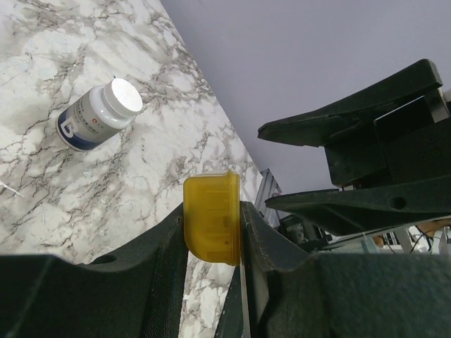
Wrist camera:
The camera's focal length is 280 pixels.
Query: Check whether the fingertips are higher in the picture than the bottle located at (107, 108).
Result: no
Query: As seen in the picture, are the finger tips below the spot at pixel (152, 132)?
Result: yes
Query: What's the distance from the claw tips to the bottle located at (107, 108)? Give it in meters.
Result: about 0.184 m
